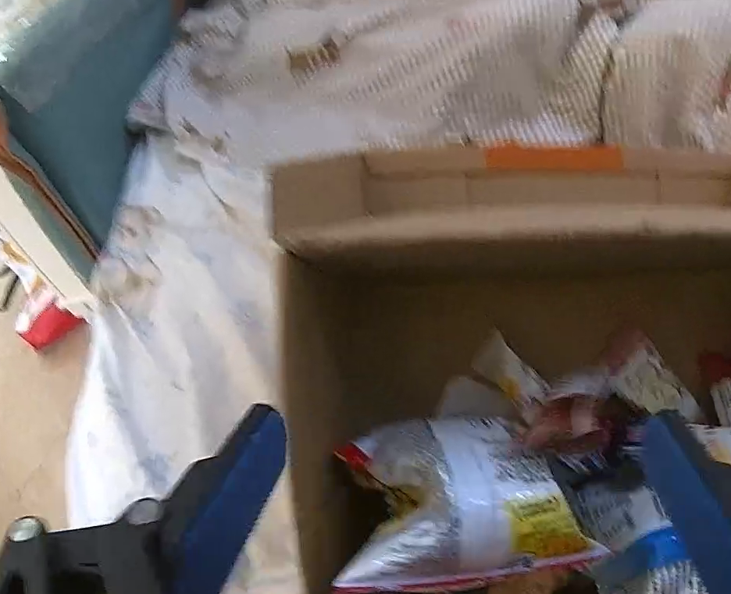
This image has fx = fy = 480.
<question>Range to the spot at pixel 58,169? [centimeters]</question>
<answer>Its depth is about 36.8 cm.</answer>
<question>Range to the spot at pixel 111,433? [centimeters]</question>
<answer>Its depth is about 31.6 cm.</answer>
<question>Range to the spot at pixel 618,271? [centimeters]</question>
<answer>Its depth is about 21.8 cm.</answer>
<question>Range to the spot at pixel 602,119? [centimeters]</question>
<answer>Its depth is about 36.5 cm.</answer>
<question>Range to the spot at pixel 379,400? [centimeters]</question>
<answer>Its depth is about 24.9 cm.</answer>
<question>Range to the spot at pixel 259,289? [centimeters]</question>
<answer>Its depth is about 36.9 cm.</answer>
